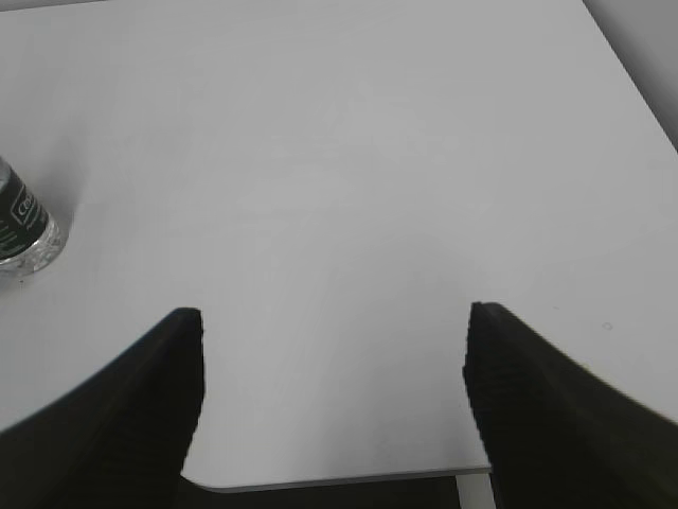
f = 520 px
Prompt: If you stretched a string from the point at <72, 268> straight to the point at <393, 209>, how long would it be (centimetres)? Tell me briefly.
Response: Looks like 26 cm.

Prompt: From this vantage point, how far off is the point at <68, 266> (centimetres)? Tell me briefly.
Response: Close to 42 cm.

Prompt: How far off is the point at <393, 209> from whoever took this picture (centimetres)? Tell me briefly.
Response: Its depth is about 44 cm.

